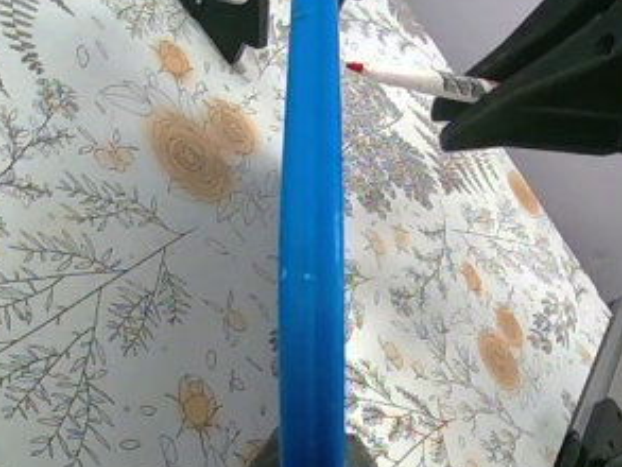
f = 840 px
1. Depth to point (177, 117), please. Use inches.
14.3
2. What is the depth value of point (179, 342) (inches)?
11.4
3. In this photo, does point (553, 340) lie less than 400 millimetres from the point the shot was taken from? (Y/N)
N
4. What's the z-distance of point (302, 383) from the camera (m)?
0.081
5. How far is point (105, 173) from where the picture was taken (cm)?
31.0
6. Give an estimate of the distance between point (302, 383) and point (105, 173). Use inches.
9.6
